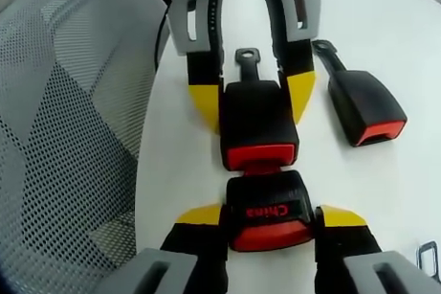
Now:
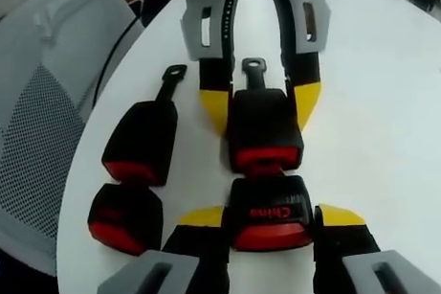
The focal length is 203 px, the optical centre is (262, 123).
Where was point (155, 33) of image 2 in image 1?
hidden
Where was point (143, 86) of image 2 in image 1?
hidden
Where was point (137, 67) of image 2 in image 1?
hidden
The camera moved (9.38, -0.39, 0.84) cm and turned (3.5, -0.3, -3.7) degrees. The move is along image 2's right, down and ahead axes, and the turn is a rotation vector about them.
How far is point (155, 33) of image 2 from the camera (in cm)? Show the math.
Same point in image 1: hidden, so can't triangulate
Estimated depth ≈ 30.2 cm
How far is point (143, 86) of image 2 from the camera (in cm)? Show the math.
Same point in image 1: hidden, so can't triangulate
Estimated depth ≈ 21.1 cm
